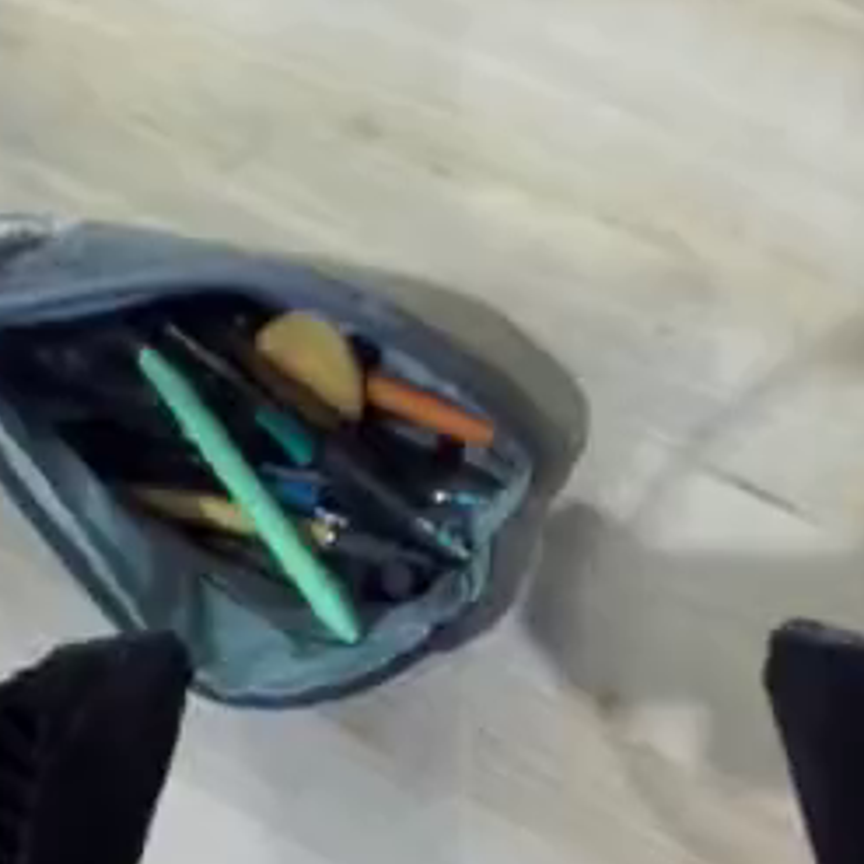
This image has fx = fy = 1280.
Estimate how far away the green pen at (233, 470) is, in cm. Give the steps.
True span ≈ 11.4 cm
Opposite edges: (142, 346), (357, 640)
Span in pixels = √((357 - 142)² + (640 - 346)²) = 364 px
Depth = focal length · true span / span in pixels = 1280 · 11.4 / 364 = 40.1 cm
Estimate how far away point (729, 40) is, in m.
0.390
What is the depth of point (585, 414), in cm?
41.3
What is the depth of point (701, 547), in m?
0.407
